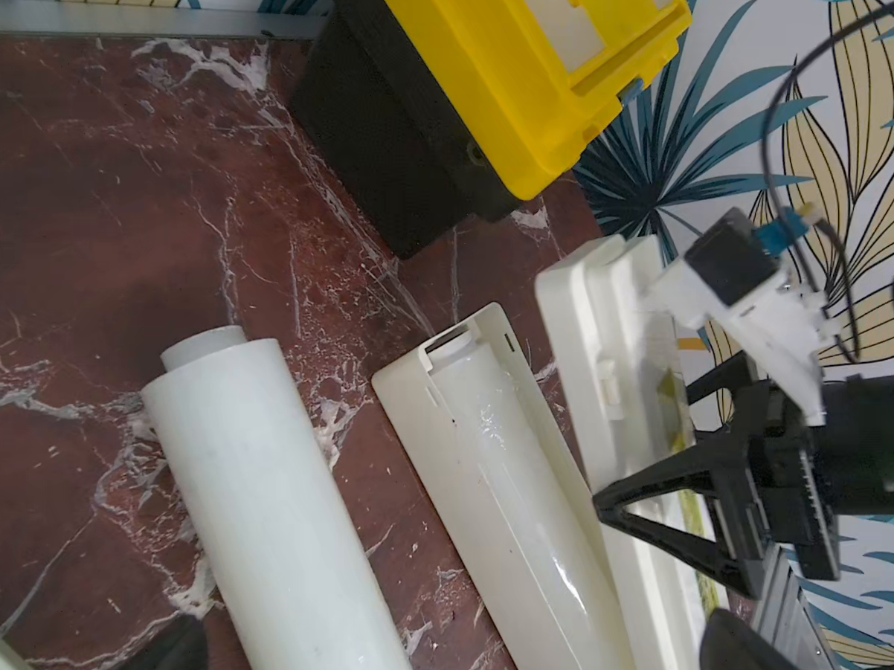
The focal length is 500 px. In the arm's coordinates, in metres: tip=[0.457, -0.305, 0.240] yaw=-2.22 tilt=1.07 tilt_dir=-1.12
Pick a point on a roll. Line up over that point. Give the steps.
Roll: at (227, 413)
Going straight down, the gripper lands at: (176, 606)
Gap right in the image ~ -0.008 m, ignoring height (the point only appears right of the landing spot because of the viewpoint)
Gap up in the image ~ 0.075 m
Image right, in the arm's axes = (cos(yaw), sin(yaw)) = (cos(-2.22), sin(-2.22)) = (-0.605, -0.797)
Image up, in the arm's axes = (-sin(yaw), cos(yaw)) = (0.797, -0.605)
Move = gap right * image right + gap up * image up = -0.008 * (-0.605, -0.797) + 0.075 * (0.797, -0.605) = (0.065, -0.039) m
Goal = tip + move = (0.457, -0.305) + (0.065, -0.039) = (0.522, -0.344) m
Length of the move = sqrt(0.065**2 + (-0.039)**2) = 0.076 m
Already lined up (within 0.02 m)? 0.076 >= 0.02, so no
